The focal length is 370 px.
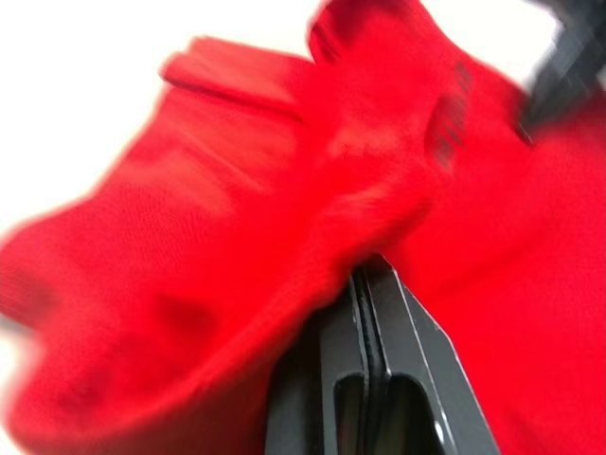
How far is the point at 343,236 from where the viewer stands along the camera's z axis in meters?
0.07

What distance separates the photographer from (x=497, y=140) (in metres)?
0.16

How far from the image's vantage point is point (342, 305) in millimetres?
66

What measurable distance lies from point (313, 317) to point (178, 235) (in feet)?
0.19

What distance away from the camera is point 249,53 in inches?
7.09

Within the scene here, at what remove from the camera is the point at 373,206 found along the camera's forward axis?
72mm

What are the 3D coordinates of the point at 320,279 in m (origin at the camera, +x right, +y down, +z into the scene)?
(0.003, 0.009, 0.065)

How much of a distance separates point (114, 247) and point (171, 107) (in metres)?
0.08

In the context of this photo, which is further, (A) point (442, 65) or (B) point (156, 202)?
(A) point (442, 65)

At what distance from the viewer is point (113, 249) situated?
0.335ft

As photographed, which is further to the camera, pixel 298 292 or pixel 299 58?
pixel 299 58

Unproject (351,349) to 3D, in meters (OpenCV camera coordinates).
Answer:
(0.008, 0.020, 0.060)

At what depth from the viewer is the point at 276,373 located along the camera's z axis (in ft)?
0.20

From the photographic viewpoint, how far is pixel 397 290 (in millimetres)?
68

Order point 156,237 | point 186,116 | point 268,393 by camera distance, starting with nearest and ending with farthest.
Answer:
point 268,393 < point 156,237 < point 186,116

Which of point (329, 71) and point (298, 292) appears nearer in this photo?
point (298, 292)

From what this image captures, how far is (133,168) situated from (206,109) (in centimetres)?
4.7

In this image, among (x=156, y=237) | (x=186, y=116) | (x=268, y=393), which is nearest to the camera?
(x=268, y=393)

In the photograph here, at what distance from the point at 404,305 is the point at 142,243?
0.241 feet

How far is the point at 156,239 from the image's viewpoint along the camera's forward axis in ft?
0.34

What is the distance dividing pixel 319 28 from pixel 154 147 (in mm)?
102

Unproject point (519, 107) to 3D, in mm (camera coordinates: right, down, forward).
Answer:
(98, -54, 167)
